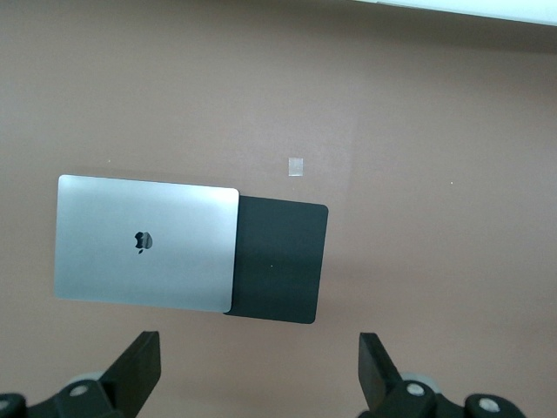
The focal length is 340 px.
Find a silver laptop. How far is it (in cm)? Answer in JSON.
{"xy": [140, 243], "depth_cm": 56.1}
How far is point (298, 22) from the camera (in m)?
0.549
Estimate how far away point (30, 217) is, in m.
0.572
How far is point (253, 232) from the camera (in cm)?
57.0
